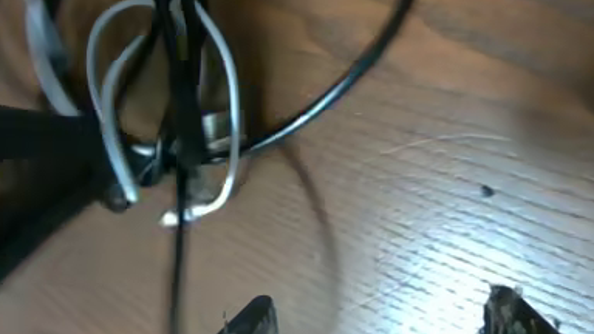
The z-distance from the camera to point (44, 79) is 25.0 cm.
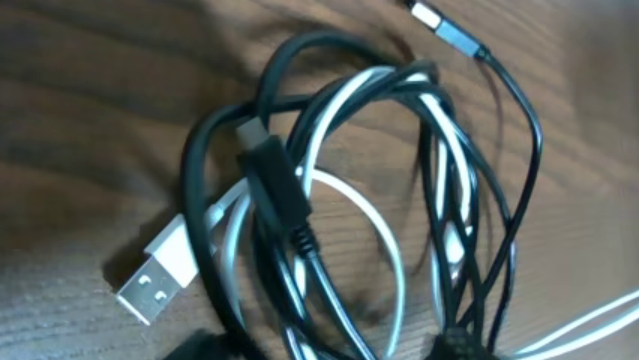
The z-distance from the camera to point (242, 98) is 14.0 cm.
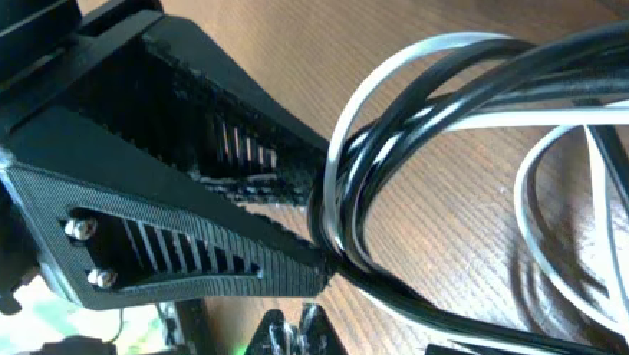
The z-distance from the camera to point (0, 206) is 10.9 cm.
